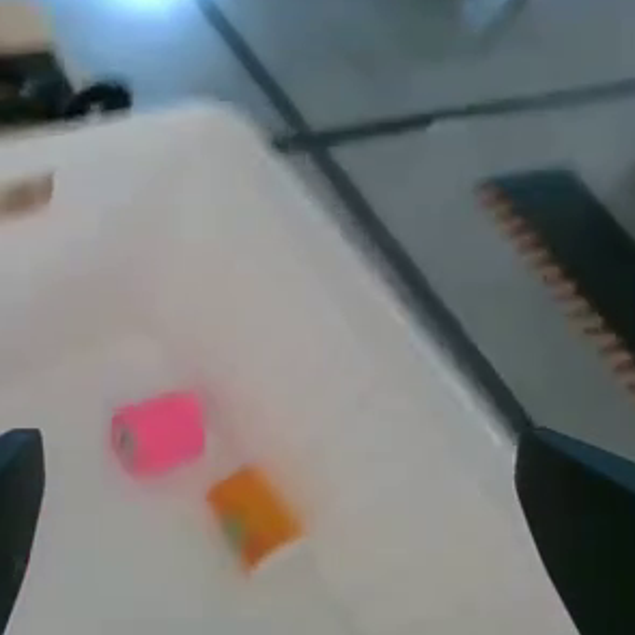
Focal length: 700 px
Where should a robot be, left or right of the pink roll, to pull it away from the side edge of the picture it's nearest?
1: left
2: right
2
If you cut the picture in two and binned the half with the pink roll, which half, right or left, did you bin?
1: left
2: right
1
